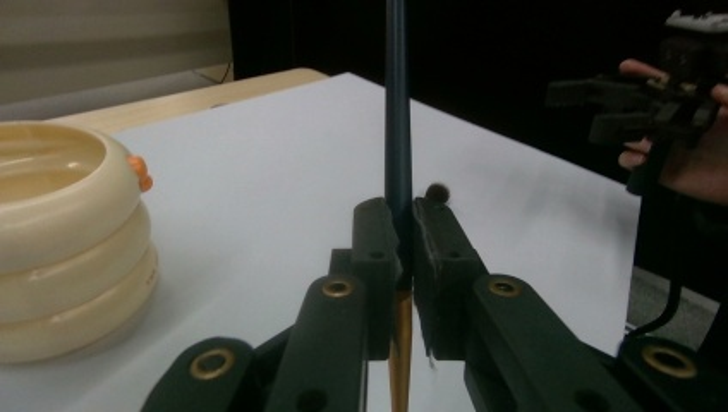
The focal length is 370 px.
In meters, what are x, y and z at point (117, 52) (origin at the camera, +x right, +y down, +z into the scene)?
(-0.907, -0.566, 1.363)

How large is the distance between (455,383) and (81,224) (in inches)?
8.78

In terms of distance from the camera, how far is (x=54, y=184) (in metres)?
0.23

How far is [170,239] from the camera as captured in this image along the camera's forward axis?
0.929 ft

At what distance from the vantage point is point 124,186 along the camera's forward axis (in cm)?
18.9

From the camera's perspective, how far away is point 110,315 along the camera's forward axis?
8.09 inches

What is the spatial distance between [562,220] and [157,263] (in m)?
0.39

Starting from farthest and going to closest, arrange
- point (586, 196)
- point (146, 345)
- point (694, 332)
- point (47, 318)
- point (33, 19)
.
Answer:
point (694, 332) > point (33, 19) > point (586, 196) > point (146, 345) > point (47, 318)

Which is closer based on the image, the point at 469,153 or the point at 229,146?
the point at 229,146

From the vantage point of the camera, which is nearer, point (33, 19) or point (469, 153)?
point (469, 153)

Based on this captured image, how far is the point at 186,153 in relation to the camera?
37.9cm

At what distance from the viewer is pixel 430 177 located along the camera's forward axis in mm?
428

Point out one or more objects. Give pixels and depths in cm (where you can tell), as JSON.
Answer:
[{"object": "brush", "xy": [397, 112]}, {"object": "pot", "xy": [64, 241], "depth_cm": 16.5}]

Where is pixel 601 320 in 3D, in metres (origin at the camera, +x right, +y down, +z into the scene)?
(0.193, 0.093, 0.297)

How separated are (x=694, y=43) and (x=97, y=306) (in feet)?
1.57

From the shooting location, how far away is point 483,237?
1.173 feet

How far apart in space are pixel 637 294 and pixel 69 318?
5.289 feet

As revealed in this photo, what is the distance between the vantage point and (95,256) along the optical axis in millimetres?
184
